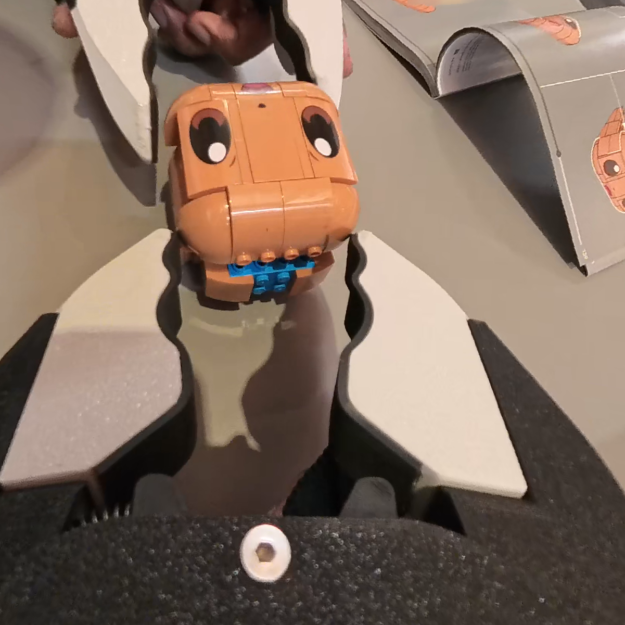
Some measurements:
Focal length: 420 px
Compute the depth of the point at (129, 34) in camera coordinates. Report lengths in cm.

13 centimeters

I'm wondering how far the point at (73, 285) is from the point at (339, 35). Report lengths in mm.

144 millimeters

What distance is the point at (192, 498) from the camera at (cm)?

15 centimeters

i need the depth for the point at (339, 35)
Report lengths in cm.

15 centimeters

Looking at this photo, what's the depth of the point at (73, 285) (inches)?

6 inches

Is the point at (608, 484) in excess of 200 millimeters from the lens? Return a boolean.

false

